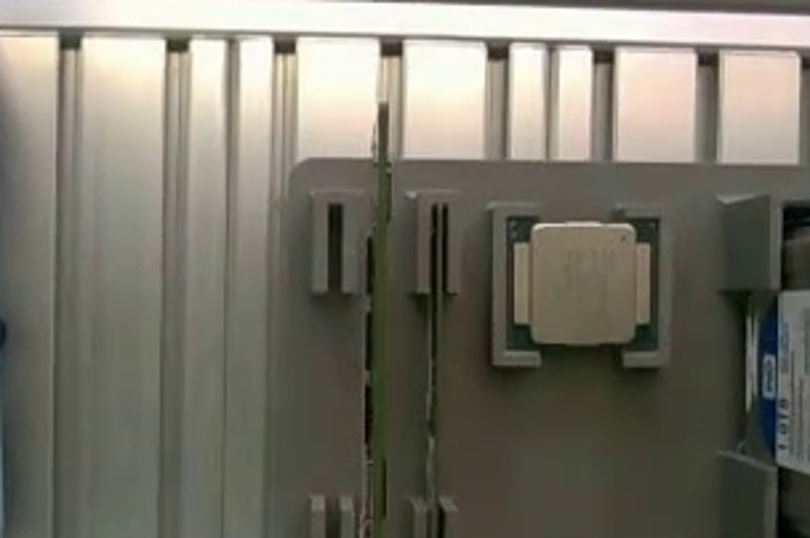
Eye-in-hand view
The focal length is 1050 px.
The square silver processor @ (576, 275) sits 37.3 centimetres from the camera.
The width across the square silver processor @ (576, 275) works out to 4.7 centimetres.
